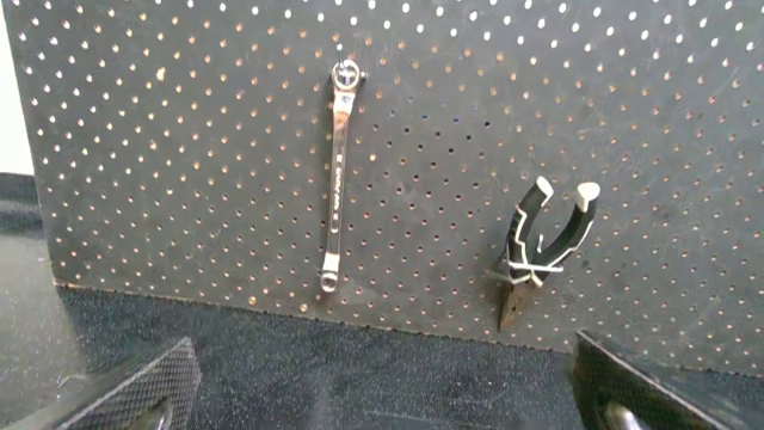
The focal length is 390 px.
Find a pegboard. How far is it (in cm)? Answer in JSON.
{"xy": [577, 91], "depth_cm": 30.3}
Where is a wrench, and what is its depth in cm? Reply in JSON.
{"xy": [349, 77], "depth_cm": 30.9}
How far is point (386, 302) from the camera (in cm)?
37.9
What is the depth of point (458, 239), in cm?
35.1
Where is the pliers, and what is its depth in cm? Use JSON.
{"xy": [534, 262], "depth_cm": 32.6}
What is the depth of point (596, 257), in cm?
34.6
